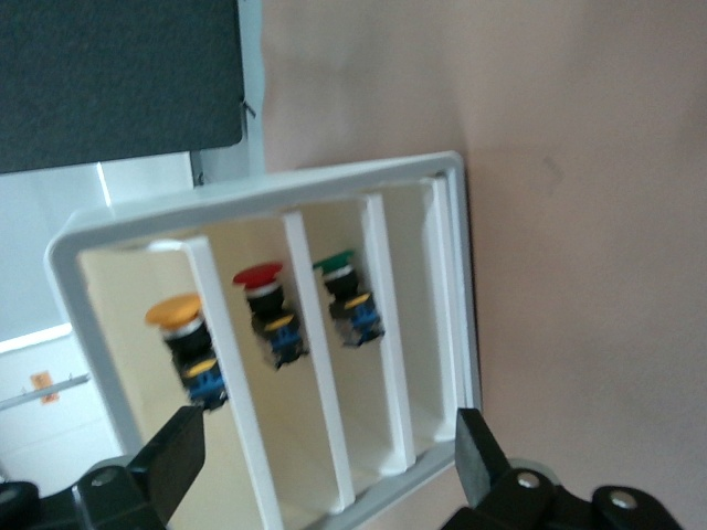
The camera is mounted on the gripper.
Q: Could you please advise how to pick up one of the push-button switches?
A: Grip its black body gently, avoiding the dividers.
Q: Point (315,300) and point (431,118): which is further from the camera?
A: Point (431,118)
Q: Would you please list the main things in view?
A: Divided tray, three push-button switches, black gripper fingers, dark panel
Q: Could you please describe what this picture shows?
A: A pale divided tray holds three push-button switches with differently coloured caps, with black gripper fingers in the foreground.
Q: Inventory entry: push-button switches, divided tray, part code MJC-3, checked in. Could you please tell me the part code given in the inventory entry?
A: MJC-3
